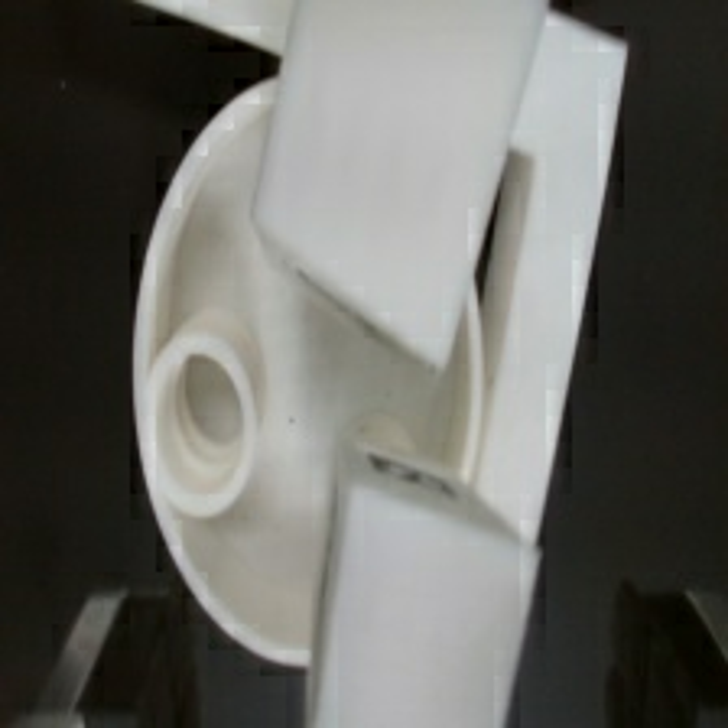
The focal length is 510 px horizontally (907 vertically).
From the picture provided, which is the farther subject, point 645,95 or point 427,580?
point 645,95

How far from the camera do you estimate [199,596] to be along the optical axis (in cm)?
16.2

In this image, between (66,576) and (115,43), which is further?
(66,576)

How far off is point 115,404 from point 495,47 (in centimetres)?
15.5

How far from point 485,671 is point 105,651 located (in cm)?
6.5

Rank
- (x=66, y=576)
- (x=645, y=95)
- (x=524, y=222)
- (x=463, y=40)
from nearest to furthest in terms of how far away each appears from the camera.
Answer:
(x=463, y=40) < (x=524, y=222) < (x=645, y=95) < (x=66, y=576)

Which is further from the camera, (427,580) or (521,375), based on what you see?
(521,375)

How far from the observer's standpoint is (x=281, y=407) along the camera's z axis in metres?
0.18

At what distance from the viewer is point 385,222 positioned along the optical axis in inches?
3.29

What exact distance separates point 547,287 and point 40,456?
0.18 metres

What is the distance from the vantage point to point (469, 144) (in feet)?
0.27

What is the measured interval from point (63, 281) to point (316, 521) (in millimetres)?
98

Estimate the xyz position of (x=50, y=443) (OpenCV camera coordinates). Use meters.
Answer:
(-0.114, 0.017, 0.185)

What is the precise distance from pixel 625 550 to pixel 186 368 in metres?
0.17

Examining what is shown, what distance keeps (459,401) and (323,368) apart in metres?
0.05

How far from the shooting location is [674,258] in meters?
0.18

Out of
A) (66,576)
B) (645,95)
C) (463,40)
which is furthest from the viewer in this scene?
(66,576)

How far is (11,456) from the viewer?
0.18 metres

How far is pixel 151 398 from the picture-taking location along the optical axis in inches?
5.98

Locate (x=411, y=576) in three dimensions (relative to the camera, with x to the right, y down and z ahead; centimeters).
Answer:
(0.8, 2.2, 9.3)

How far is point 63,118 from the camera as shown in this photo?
0.17 m

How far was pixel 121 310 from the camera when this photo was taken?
0.18m

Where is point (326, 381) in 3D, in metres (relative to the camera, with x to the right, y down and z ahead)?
(-0.015, 0.005, 0.175)
